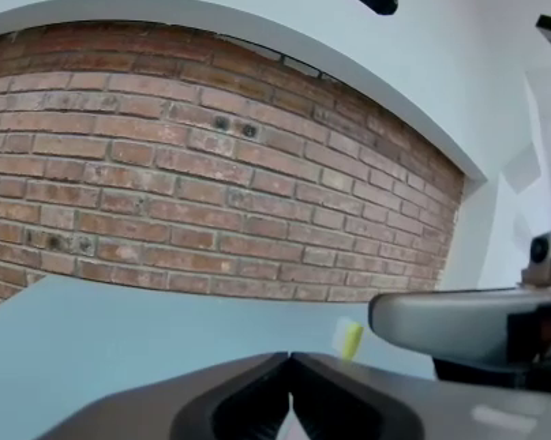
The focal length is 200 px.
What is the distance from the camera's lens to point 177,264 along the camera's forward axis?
1.536 feet

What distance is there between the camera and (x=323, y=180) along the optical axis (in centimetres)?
57.7

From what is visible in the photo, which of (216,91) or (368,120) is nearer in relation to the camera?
(216,91)

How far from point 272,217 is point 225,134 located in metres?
0.237

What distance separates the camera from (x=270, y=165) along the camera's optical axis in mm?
526

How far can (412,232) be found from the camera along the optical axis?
2.359ft

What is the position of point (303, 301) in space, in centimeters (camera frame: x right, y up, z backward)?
(8.5, -24.7, -58.4)

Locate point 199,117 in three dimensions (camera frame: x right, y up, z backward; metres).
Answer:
(-0.180, 0.248, -0.463)

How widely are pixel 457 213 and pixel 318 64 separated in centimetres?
94.0

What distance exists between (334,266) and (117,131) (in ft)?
2.257

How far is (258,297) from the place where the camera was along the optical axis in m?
0.538

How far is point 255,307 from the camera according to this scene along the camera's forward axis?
0.496 metres

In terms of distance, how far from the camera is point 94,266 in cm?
40.1

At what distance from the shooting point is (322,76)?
1.801ft

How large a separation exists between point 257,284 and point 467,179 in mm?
1128

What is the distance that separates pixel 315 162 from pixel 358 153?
0.156m

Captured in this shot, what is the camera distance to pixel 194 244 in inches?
18.88

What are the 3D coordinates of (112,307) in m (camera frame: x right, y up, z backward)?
(-0.341, -0.169, -0.337)

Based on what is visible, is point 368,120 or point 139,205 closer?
point 139,205

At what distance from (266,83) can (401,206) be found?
60.0 centimetres
